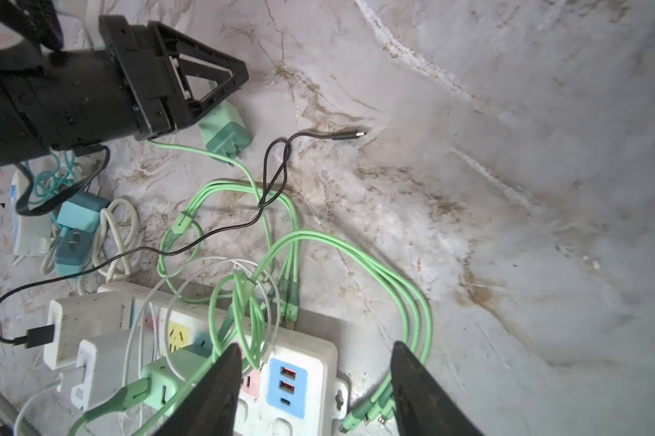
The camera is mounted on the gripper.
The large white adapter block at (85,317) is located 261 mm from the end effector's fingertips.
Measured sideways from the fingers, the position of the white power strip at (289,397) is 22 mm left.
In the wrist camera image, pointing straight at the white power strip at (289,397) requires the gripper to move down.
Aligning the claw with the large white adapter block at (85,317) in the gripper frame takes 220 mm left and 95 mm down.
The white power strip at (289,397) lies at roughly 187 mm from the camera.
